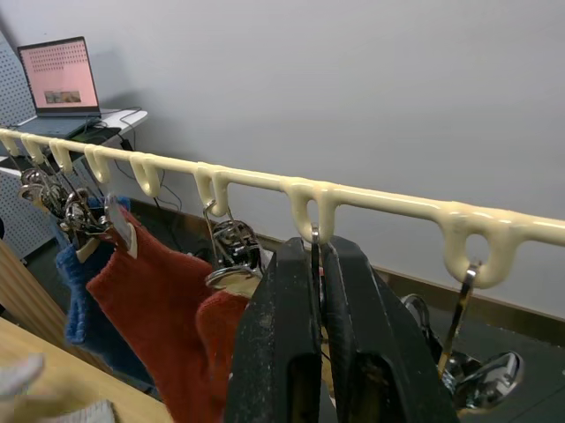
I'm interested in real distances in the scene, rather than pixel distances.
### Now find how far the spot at pixel [343, 307] is from the spot at pixel [279, 280]. Reply in plain English.
The distance from the spot at pixel [279, 280] to the spot at pixel [343, 307] is 0.015 m.

### How far back from the lens is the spot at pixel [303, 199]? Reply in plain English.
The camera sees the spot at pixel [303, 199] at a depth of 0.114 m.

### Please tell me the depth of the spot at pixel [339, 278] as seen from the camera. Reply in plain English.
Relative to the camera, the spot at pixel [339, 278] sits at a depth of 0.076 m.

### Looking at this photo, what's the depth of the spot at pixel [257, 314]? Reply in plain English.
Relative to the camera, the spot at pixel [257, 314] sits at a depth of 0.069 m.

### What's the straight distance from the spot at pixel [303, 199] over to the spot at pixel [384, 304]? Reply in plain English.
The distance separating the spot at pixel [303, 199] and the spot at pixel [384, 304] is roughly 0.051 m.

